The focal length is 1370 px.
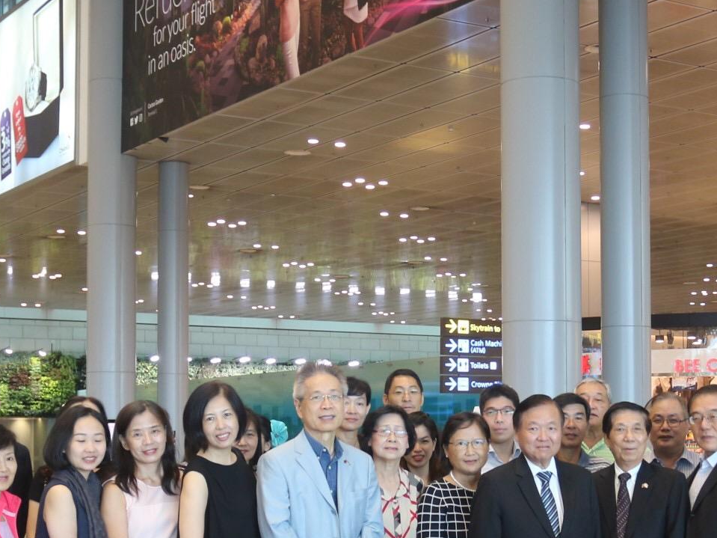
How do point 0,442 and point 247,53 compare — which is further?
point 247,53

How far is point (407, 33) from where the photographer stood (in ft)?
35.9

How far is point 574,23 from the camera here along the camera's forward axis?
31.1ft

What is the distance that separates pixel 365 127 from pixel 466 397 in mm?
3196

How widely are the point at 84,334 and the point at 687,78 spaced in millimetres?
32043

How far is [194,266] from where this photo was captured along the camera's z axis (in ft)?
95.3

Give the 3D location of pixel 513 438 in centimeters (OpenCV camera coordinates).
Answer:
(63, 70, 557)

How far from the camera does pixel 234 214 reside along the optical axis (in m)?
22.4

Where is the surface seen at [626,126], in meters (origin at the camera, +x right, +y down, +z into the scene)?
(1.87, -1.00, 9.52)

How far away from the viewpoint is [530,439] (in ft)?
15.7

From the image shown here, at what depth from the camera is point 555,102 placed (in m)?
9.21

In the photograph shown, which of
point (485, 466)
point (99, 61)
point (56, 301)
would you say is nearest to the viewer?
point (485, 466)

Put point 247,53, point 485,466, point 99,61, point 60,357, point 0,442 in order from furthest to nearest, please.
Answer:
point 60,357 → point 99,61 → point 247,53 → point 485,466 → point 0,442

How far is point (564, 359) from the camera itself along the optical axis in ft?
30.7

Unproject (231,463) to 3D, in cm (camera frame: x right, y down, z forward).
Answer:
(-44, 68, 485)

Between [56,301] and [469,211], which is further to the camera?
[56,301]

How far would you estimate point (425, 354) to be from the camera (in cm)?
4506

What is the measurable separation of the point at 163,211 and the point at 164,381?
2.36 m

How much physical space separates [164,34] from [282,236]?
9.96 m

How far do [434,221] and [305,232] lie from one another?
8.85 feet

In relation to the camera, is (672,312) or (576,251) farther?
(672,312)

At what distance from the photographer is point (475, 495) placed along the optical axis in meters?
4.79

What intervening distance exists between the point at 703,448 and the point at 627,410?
0.31 metres
